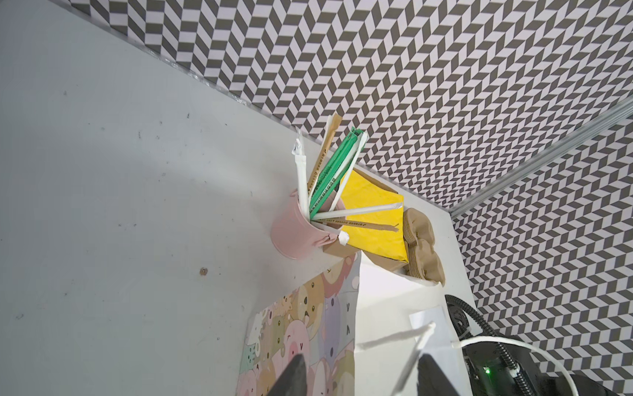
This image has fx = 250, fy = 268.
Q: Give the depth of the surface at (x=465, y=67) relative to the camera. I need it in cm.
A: about 55.1cm
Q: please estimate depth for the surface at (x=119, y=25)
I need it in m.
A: about 0.554m
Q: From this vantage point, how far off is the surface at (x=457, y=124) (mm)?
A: about 660mm
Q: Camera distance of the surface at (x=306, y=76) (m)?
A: about 0.592m
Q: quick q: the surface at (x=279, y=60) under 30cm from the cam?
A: no
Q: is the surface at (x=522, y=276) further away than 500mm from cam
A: yes
